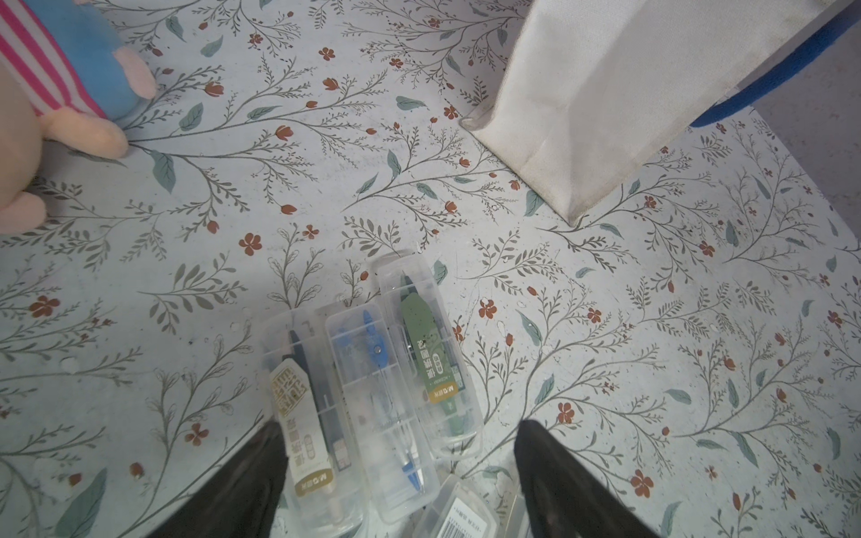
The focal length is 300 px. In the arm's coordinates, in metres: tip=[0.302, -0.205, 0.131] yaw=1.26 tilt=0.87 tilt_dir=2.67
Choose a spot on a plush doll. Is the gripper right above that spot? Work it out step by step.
Plush doll: pixel (82, 79)
Where the gripper would land: (379, 415)
Gap right in the picture ~ -0.203 m
Gap up in the picture ~ 0.190 m
Picture right, in the arm's axes = (cos(yaw), sin(yaw)) = (cos(1.26), sin(1.26)) = (0.306, 0.952)
Picture up, in the arm's axes = (-sin(yaw), cos(yaw)) = (-0.952, 0.306)
Move = gap right * picture right + gap up * picture up = -0.203 * (0.306, 0.952) + 0.190 * (-0.952, 0.306) = (-0.243, -0.135) m
New position = tip + move = (0.302, -0.205) + (-0.243, -0.135) = (0.059, -0.340) m
Distance to move = sqrt((-0.243)**2 + (-0.135)**2) = 0.278 m
Lined up (within 0.02 m)? 0.278 >= 0.02, so no
